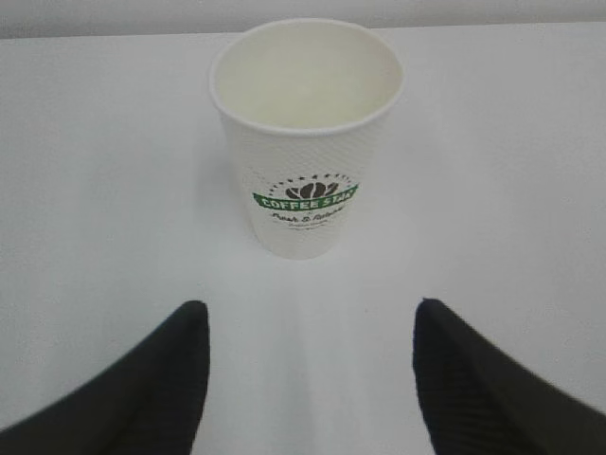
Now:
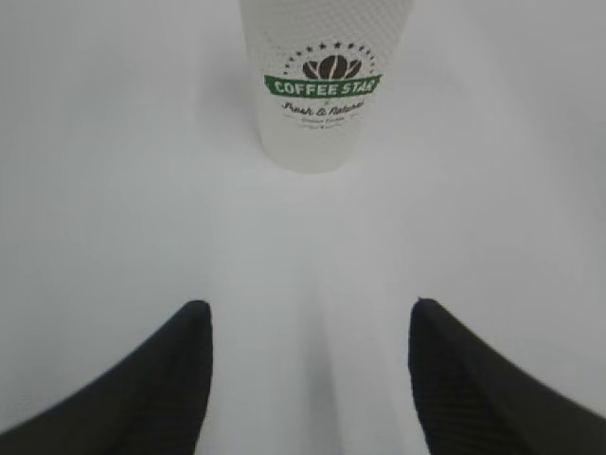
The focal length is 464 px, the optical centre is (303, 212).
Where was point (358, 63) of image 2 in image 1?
[335, 184]
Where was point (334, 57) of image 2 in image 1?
[313, 184]
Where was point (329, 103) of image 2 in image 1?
[312, 213]
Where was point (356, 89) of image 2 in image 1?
[336, 200]
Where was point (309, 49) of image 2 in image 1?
[290, 181]
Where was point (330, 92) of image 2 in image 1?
[312, 206]
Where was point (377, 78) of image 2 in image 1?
[355, 187]
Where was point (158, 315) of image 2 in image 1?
hidden
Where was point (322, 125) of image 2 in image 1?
[307, 227]
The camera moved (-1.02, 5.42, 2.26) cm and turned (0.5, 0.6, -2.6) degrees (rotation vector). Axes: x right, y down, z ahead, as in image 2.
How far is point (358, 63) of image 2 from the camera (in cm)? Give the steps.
Same point in image 1: (335, 184)
Lens distortion: small
Without the rotation = (335, 184) rotated by (-0.5, -0.6, 2.6) degrees = (331, 189)
Shift in y = 189 − 63 = 126 px
Pixels from centre = 189 − 212 = -23 px
Depth = (focal length × move down − pixels from centre × move ahead) / shift = (464 × 5.42 − (-23) × 2.26) / 126 = (2514.88 − (-51.98)) / 126 = 2566.86 / 126 = 20.4 cm
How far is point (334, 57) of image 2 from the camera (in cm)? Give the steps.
Same point in image 1: (313, 184)
Lens distortion: small
Without the rotation = (313, 184) rotated by (-0.5, -0.6, 2.6) degrees = (309, 188)
Shift in y = 188 − 57 = 131 px
Pixels from centre = 188 − 212 = -24 px
Depth = (focal length × move down − pixels from centre × move ahead) / shift = (464 × 5.42 − (-24) × 2.26) / 131 = (2514.88 − (-54.24)) / 131 = 2569.12 / 131 = 19.6 cm
